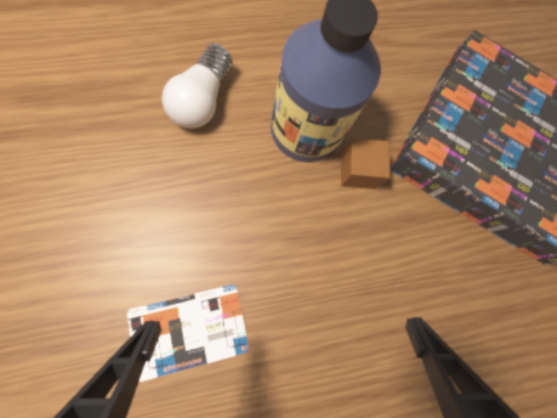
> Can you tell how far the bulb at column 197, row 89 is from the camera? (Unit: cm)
27.4 cm
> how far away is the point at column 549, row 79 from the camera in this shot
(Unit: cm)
32.1 cm
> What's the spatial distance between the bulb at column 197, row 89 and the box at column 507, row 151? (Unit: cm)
27.1 cm
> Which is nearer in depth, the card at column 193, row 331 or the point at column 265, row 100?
The card at column 193, row 331
